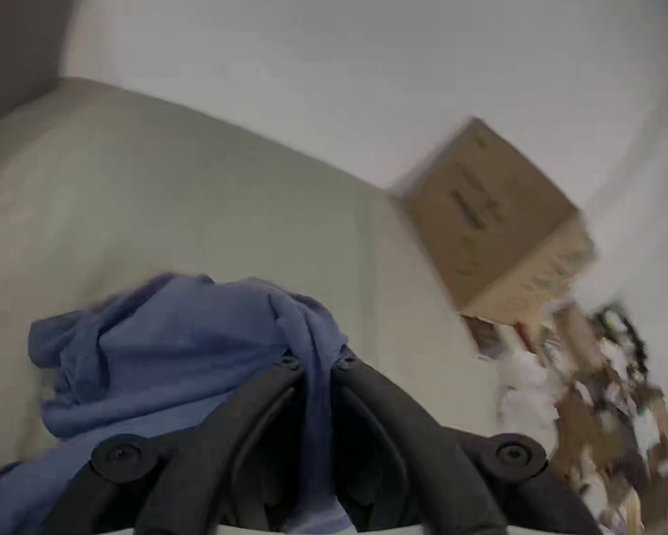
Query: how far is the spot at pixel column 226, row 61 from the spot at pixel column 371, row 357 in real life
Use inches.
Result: 35.6
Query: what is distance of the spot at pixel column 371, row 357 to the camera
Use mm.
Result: 538
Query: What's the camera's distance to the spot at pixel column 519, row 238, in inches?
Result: 26.4
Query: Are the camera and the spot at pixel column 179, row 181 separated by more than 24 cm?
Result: yes
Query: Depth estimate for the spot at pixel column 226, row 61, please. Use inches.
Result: 24.7
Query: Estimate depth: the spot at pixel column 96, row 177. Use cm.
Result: 38.5
